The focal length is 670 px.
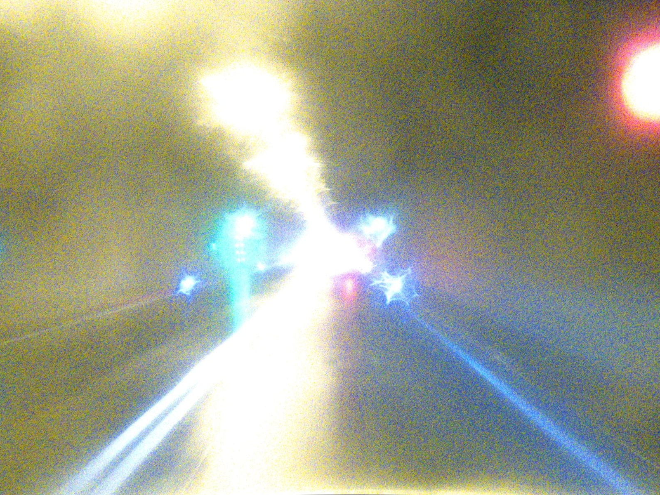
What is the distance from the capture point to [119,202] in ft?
67.8

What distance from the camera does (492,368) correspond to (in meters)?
8.34

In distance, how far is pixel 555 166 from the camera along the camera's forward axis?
11.1m

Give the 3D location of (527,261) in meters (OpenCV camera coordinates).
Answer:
(3.72, 0.25, 12.42)

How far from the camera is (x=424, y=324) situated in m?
13.9

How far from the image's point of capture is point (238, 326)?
1100 cm

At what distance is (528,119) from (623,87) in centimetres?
484

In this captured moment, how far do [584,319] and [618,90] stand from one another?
12.0 feet

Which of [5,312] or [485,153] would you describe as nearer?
[5,312]

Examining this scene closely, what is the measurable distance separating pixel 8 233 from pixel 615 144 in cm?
1164

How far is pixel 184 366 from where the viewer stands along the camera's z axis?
7.90 metres

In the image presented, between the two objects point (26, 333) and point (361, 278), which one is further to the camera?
point (361, 278)

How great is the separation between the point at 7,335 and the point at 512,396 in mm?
7912

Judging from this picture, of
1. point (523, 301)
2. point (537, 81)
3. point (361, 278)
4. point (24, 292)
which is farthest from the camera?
point (361, 278)

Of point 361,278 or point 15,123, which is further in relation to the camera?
point 361,278

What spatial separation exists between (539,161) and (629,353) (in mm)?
4901

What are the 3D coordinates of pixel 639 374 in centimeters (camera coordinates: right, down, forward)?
(338, 132, 716)

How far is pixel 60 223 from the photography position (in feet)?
54.9

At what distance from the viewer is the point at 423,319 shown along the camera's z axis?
47.0 feet

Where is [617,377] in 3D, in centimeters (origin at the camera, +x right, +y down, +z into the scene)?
(320, 138, 732)

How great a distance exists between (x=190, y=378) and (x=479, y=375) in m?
3.50

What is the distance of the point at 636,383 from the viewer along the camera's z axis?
708 centimetres

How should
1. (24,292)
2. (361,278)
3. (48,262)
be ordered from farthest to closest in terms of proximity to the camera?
(361,278) → (48,262) → (24,292)
